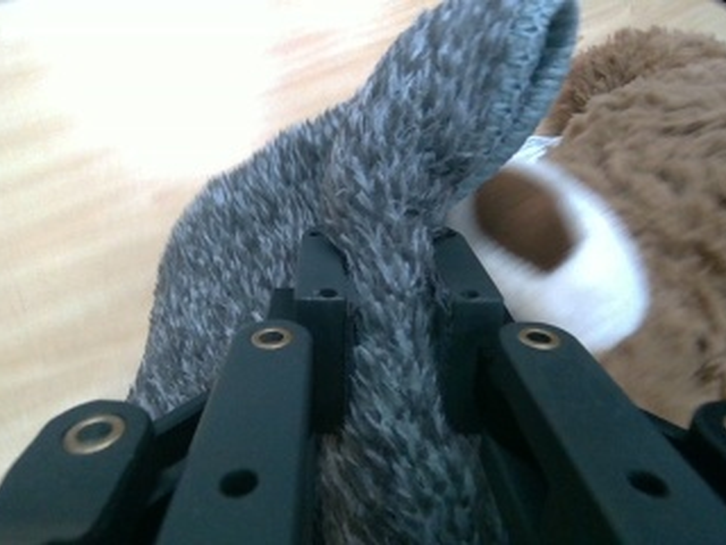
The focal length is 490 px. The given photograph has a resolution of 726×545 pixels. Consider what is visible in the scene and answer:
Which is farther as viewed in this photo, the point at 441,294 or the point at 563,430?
the point at 441,294

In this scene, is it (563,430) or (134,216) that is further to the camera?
(134,216)

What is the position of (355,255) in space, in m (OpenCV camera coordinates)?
(-0.002, -0.003, 0.094)

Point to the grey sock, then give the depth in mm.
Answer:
(377, 171), 98 mm

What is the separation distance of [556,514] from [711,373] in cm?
10.6

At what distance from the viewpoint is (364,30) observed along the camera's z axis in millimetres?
341

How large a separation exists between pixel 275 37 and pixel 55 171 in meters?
0.165

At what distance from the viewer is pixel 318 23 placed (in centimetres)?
34.0

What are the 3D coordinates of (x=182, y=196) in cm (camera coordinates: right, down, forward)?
(-9.2, -3.9, 24.8)

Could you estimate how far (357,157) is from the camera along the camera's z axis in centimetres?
10.0

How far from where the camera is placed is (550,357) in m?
0.072

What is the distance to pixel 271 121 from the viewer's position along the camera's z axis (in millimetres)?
283

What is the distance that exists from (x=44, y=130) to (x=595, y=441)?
0.993 ft

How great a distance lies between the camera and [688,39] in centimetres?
25.2

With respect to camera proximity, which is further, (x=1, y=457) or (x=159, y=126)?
(x=159, y=126)

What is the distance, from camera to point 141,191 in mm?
247

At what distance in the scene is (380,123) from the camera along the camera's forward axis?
0.327 feet

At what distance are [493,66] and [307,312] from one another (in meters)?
0.061
